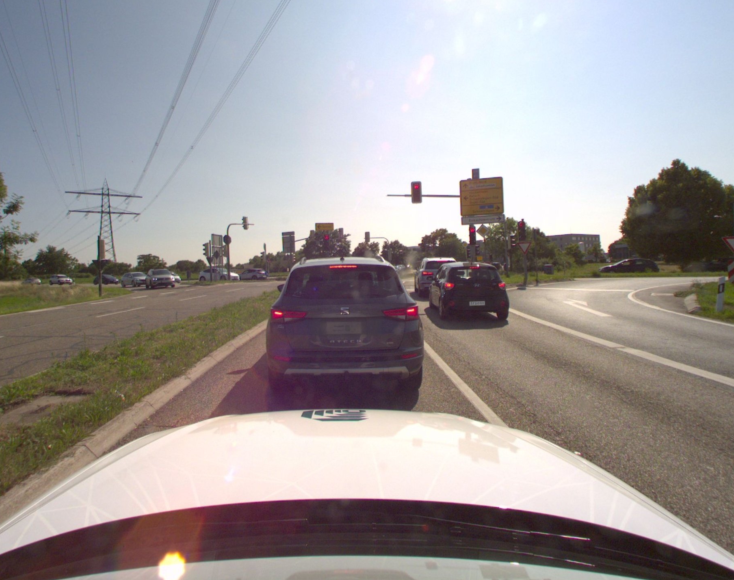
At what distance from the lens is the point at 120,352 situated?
226 inches

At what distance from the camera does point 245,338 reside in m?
7.72

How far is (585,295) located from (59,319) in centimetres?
1848

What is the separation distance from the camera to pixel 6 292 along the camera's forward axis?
40.7 meters

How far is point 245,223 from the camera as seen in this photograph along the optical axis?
3896 cm

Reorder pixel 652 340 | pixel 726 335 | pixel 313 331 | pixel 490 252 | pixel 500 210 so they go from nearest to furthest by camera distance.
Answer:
pixel 313 331
pixel 652 340
pixel 726 335
pixel 500 210
pixel 490 252

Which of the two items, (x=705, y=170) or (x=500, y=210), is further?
(x=705, y=170)

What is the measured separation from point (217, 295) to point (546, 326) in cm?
1557

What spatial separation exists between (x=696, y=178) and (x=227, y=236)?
144ft

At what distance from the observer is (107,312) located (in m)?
12.5

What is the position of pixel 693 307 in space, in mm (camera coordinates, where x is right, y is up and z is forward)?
(9040, -423, 12100)

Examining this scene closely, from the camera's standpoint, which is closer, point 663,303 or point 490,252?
point 663,303

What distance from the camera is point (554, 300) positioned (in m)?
15.1

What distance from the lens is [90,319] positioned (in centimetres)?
1084

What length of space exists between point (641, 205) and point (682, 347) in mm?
41856

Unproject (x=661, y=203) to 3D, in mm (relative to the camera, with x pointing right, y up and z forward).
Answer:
(27142, 8111, 39210)

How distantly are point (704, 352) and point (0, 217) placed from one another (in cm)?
1891

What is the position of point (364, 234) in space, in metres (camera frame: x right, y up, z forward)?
(-0.55, 7.30, 51.31)

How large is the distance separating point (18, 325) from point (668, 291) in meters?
22.1

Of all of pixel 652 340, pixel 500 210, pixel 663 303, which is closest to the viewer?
pixel 652 340

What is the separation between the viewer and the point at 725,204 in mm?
37072

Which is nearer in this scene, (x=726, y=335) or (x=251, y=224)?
(x=726, y=335)

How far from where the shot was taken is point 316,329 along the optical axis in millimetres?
4107
